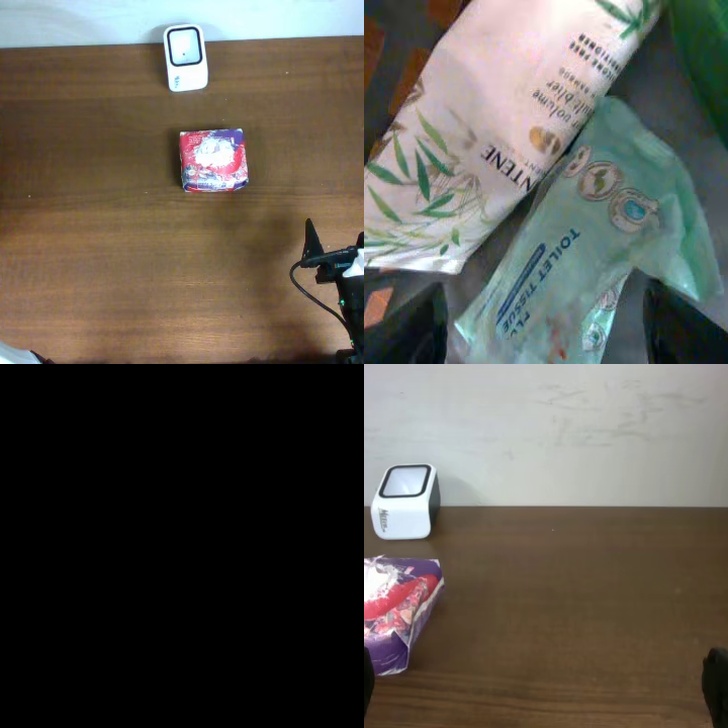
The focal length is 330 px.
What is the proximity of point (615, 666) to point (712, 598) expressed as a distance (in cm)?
16.5

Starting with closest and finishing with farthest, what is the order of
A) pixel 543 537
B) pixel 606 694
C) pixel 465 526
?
pixel 606 694 → pixel 543 537 → pixel 465 526

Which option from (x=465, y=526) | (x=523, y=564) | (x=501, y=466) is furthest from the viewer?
(x=501, y=466)

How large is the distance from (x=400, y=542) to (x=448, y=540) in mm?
77

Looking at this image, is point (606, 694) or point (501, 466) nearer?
point (606, 694)

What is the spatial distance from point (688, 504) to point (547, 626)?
16.47 inches

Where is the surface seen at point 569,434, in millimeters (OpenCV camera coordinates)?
(41, -193, 567)

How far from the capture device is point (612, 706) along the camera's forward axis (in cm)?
26.9

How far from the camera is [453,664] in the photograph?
30.5 centimetres

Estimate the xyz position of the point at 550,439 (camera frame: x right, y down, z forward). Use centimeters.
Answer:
(0.8, -18.6, 57.2)

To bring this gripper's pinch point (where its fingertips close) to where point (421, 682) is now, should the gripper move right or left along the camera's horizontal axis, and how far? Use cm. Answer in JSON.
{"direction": "left", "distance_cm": 10.8}

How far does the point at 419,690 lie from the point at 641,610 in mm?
241

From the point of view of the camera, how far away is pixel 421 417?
559 millimetres

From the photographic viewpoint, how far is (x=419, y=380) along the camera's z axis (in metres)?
0.530

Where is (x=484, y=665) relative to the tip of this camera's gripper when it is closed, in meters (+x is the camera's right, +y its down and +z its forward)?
(-0.053, 0.077, 0.209)

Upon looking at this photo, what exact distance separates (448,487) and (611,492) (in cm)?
30.9

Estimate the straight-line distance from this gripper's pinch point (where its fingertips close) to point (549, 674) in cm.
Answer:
21.6

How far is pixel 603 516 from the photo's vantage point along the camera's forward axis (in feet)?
1.940

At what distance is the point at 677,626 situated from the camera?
0.350 meters

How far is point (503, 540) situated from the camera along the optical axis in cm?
51.5

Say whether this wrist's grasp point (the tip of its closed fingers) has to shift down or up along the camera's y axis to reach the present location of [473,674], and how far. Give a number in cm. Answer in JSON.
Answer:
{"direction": "down", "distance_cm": 8.2}

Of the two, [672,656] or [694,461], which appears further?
[694,461]

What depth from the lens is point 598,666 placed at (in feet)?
0.995

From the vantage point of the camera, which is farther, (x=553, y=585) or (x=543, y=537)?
(x=543, y=537)

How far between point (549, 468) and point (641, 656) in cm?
38.5

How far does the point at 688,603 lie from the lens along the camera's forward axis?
1.257 feet

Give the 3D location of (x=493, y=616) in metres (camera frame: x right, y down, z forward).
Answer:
(-0.058, 0.078, 0.364)
